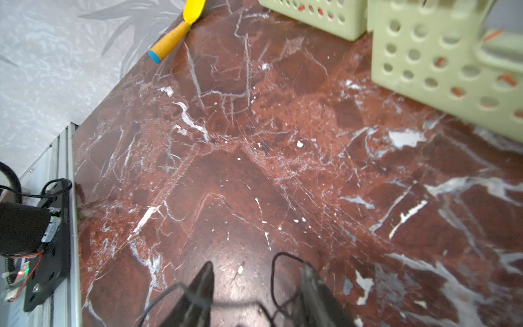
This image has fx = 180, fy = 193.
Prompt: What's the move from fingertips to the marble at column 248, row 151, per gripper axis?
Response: 0.5 centimeters left; 1.1 centimeters up; 11.9 centimeters forward

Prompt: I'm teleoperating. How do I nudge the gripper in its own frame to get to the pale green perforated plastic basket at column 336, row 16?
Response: 8.5 centimeters right; 12.9 centimeters up; 16.4 centimeters forward

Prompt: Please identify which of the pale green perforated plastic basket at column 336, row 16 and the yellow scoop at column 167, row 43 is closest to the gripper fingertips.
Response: The pale green perforated plastic basket

